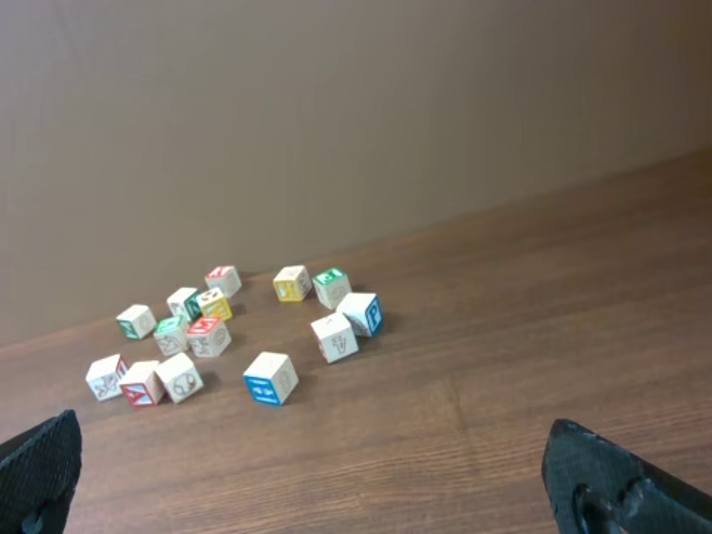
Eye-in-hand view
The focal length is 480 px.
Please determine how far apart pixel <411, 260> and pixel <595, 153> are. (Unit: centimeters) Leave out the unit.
26.9
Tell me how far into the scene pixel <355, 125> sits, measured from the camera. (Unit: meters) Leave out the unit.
0.568
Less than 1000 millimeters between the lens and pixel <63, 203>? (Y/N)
Y
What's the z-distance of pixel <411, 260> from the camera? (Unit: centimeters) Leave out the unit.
56.3
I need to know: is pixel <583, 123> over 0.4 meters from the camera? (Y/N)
Y
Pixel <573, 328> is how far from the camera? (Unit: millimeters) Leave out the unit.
392
